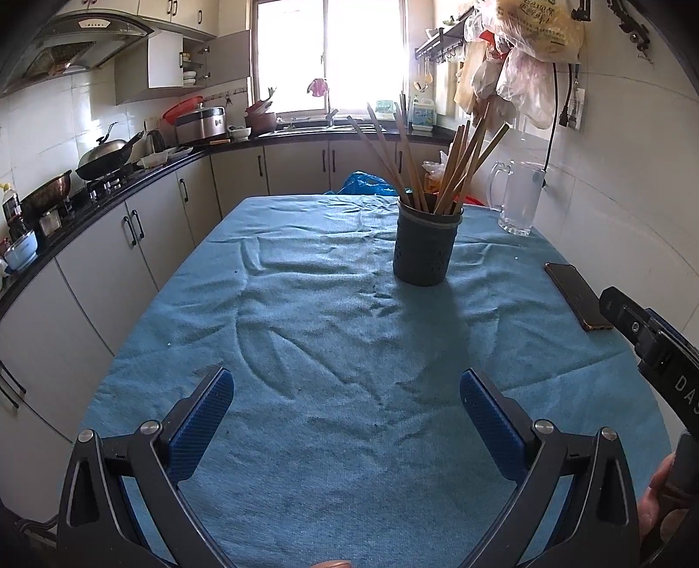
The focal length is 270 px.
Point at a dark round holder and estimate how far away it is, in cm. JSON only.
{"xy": [426, 237], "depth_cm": 29.6}
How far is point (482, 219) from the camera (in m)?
0.530
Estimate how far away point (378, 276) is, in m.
0.352
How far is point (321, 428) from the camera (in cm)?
19.4
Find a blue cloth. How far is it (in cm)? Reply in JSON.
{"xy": [345, 446], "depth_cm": 18.2}
